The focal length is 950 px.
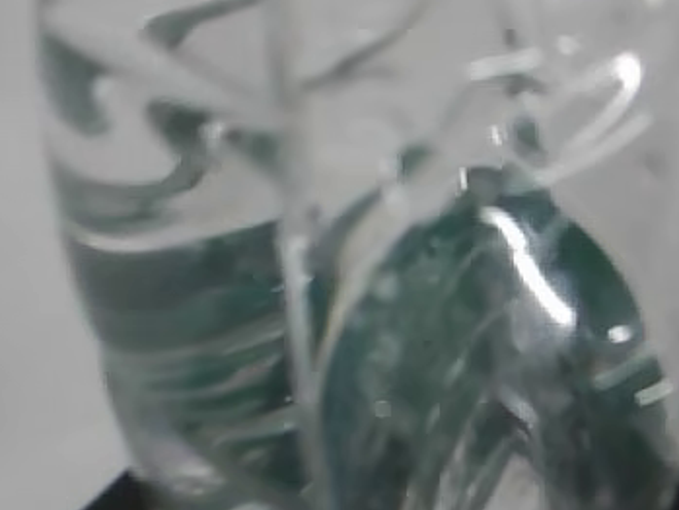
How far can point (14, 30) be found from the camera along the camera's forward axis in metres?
0.281

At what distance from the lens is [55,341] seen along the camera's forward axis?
307 millimetres

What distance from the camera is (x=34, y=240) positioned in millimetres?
291

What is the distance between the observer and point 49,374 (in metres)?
0.305
